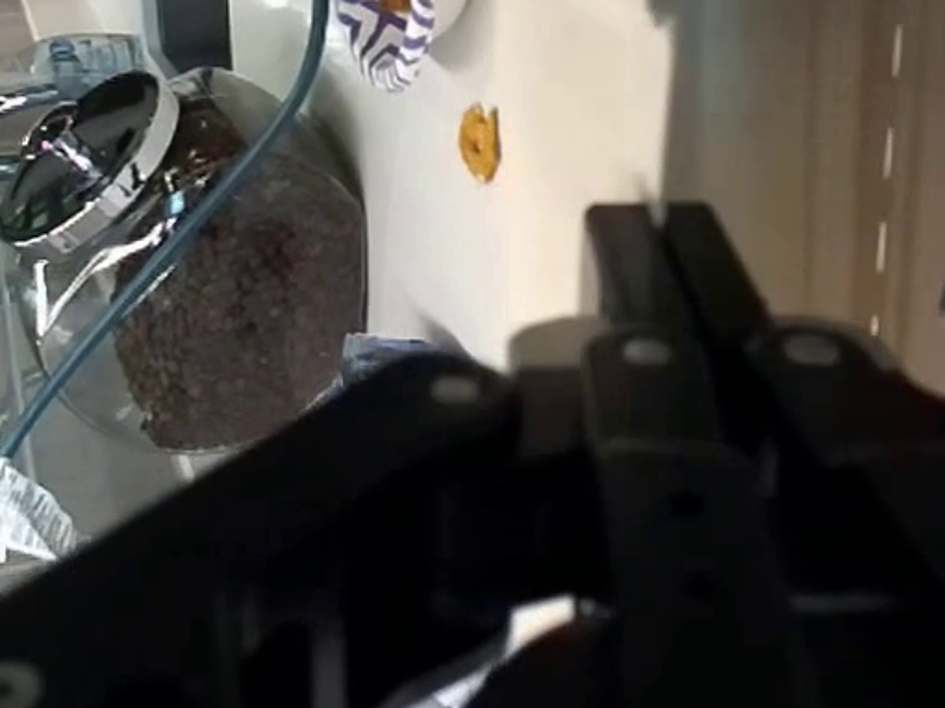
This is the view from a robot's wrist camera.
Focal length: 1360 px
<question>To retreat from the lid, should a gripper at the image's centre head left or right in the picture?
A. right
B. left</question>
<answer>A</answer>
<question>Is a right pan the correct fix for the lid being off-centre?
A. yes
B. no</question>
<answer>B</answer>
